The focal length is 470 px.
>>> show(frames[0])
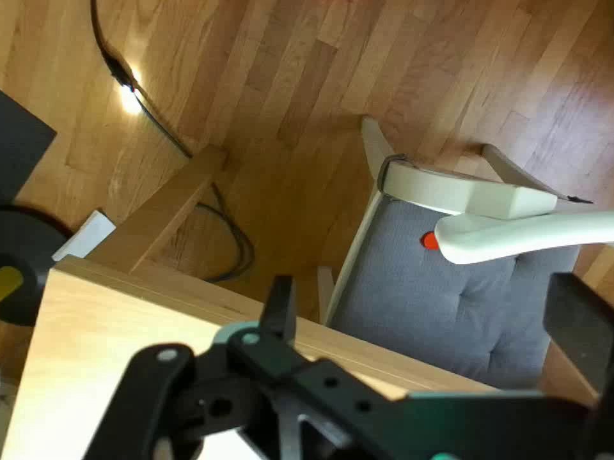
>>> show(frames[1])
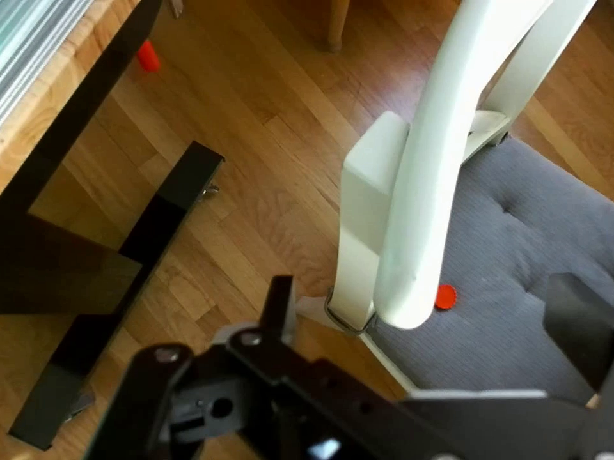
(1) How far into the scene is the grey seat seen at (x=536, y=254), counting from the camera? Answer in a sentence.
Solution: The camera is separated from the grey seat seen at (x=536, y=254) by 27.7 inches.
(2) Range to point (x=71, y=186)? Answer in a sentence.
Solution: The camera is separated from point (x=71, y=186) by 42.4 inches.
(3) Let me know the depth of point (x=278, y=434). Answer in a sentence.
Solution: Along the camera's viewing axis, point (x=278, y=434) is 4.0 inches out.
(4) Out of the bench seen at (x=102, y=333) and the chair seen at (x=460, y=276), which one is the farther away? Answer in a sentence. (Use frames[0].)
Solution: For the bench seen at (x=102, y=333) versus the chair seen at (x=460, y=276), the deeper object is the chair.
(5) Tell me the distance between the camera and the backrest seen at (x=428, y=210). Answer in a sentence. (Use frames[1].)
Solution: The estimated depth of the backrest seen at (x=428, y=210) from the camera is 6.3 inches.
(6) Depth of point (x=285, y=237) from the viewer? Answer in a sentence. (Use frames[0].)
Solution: The depth of point (x=285, y=237) is 52.0 inches.
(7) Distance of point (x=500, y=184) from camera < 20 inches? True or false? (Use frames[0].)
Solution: true
